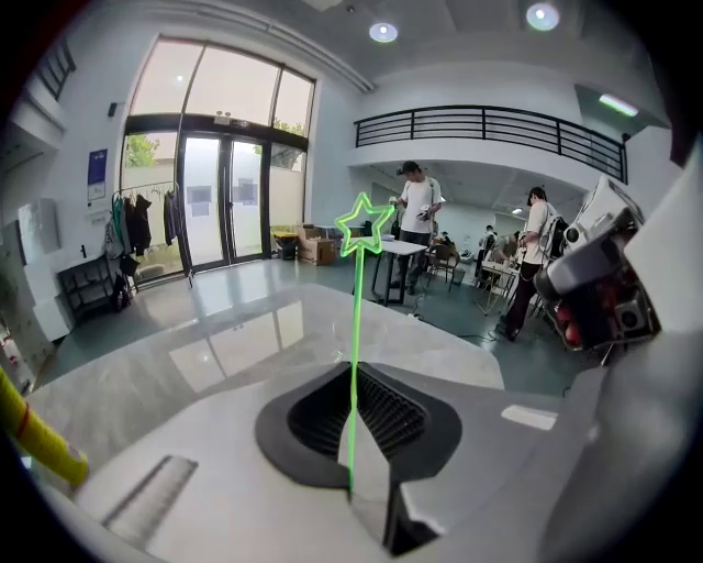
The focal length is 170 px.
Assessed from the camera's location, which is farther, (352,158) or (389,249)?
(352,158)

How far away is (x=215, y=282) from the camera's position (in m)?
2.071

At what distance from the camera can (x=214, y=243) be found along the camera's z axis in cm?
236.8

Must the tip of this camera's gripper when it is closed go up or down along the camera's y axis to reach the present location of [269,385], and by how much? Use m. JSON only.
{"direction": "down", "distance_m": 0.112}

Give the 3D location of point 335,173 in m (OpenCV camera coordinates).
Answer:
(-0.366, -2.580, 3.548)

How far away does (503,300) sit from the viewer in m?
2.293

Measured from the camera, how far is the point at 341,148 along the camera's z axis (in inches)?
133.72

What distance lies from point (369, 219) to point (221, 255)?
413.7cm

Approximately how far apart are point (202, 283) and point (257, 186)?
1.980 m

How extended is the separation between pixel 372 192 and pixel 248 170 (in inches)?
140.55

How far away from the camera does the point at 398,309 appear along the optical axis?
6.121 feet

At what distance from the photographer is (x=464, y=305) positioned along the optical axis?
2070 millimetres

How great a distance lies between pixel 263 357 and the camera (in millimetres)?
272

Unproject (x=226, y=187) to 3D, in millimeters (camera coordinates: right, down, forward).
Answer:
(-2115, -1599, 2217)

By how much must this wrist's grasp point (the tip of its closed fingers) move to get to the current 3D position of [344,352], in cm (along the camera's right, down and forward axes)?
(-2.1, 8.6, 19.9)

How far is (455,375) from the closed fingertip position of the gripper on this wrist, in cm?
27.1

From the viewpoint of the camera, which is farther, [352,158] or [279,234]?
[352,158]

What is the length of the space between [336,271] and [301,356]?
2.653 metres

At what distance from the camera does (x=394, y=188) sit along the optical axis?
566.4cm

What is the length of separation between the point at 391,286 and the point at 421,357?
7.129 ft

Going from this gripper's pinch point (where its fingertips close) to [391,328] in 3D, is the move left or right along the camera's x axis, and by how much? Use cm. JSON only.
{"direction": "right", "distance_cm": 9.2}

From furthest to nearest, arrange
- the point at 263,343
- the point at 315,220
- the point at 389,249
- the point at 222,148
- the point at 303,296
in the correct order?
the point at 315,220 → the point at 222,148 → the point at 389,249 → the point at 303,296 → the point at 263,343

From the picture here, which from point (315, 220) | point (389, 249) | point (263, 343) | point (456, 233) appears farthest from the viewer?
point (456, 233)

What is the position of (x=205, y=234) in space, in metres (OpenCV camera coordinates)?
(-2.432, -0.779, 2.209)

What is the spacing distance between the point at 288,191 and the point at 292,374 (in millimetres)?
3774

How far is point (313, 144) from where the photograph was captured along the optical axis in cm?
291.3
